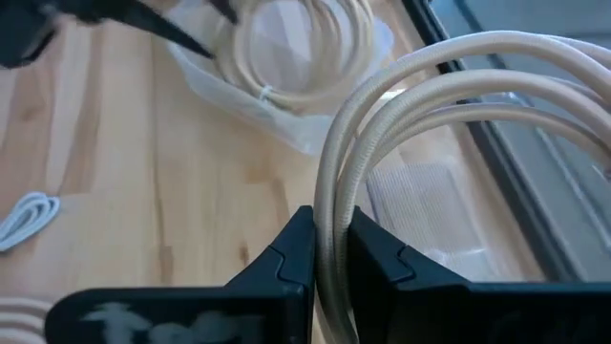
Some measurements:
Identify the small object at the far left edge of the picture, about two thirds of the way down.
a small bundled white cable
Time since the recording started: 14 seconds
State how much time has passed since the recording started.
14 seconds have passed since the recording started.
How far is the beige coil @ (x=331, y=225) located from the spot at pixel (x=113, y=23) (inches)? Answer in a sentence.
The spot at pixel (x=113, y=23) lies at a distance from the beige coil @ (x=331, y=225) of about 17in.
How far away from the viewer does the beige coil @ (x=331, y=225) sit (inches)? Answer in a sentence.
The estimated depth of the beige coil @ (x=331, y=225) from the camera is 4in.
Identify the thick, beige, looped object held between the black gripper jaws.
It is a coiled beige cable.
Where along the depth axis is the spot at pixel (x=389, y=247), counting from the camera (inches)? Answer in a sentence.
The range from the camera to the spot at pixel (x=389, y=247) is 3in.
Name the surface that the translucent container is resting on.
a light wooden tabletop
